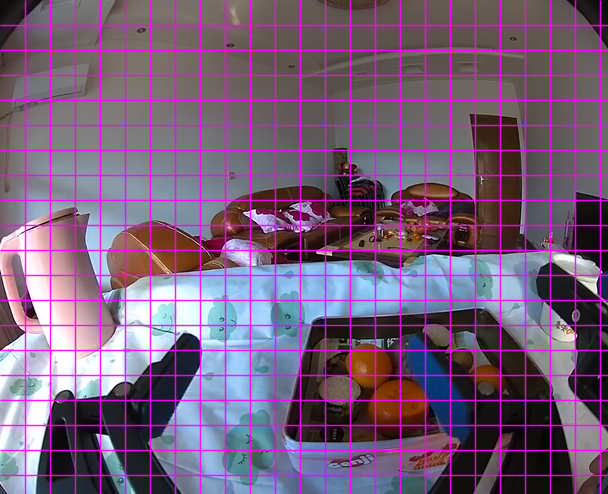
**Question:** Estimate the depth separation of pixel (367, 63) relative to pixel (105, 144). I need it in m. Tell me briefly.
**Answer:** Approximately 1.42 m.

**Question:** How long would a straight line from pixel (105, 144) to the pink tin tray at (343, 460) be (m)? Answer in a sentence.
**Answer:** That's roughly 2.56 m.

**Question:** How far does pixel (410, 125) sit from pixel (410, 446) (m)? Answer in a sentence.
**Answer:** I'd say 4.67 m.

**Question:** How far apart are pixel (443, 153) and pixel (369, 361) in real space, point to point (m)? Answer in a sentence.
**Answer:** They're about 4.45 m apart.

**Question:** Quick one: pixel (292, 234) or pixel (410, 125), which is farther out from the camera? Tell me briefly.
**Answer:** pixel (410, 125)

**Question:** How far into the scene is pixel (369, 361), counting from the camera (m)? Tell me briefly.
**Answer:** Maybe 0.18 m.

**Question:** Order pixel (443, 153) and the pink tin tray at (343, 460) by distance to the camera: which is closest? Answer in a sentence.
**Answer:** The pink tin tray at (343, 460) sits closer.

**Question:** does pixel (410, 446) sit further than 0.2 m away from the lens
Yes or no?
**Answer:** no

